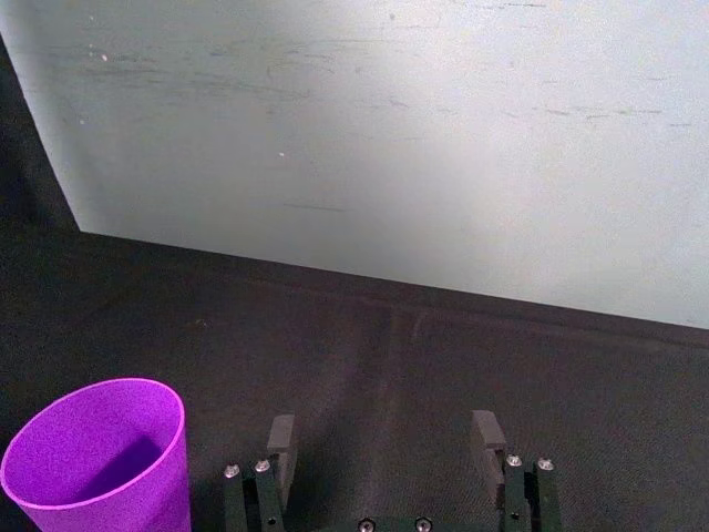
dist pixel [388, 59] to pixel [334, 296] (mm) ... 390
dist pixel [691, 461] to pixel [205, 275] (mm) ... 418
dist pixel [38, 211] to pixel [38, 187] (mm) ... 44
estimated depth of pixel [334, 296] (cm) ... 41.4
